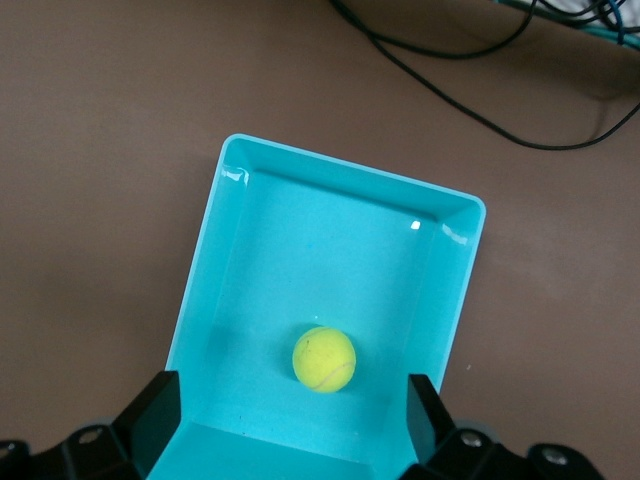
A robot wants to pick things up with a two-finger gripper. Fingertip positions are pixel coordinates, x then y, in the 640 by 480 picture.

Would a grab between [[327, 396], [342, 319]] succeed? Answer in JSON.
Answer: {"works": true}

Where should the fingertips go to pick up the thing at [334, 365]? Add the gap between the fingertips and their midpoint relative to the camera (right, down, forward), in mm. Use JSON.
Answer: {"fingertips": [[282, 362], [364, 350]], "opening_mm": 86, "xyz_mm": [1, 121, 408]}

